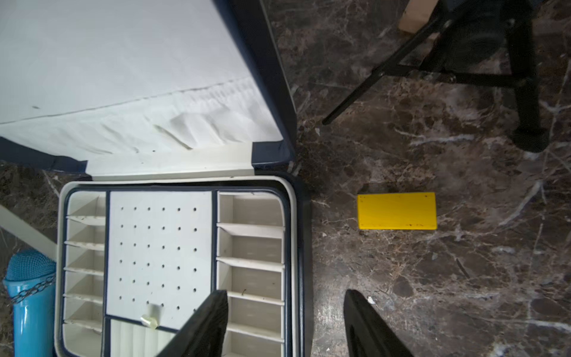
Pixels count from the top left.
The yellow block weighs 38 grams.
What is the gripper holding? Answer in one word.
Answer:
Nothing
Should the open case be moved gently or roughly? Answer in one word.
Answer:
Gently
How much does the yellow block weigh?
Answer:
The yellow block weighs 38 grams.
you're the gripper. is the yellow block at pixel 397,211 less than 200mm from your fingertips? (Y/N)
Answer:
Y
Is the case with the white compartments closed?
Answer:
No, it's open.
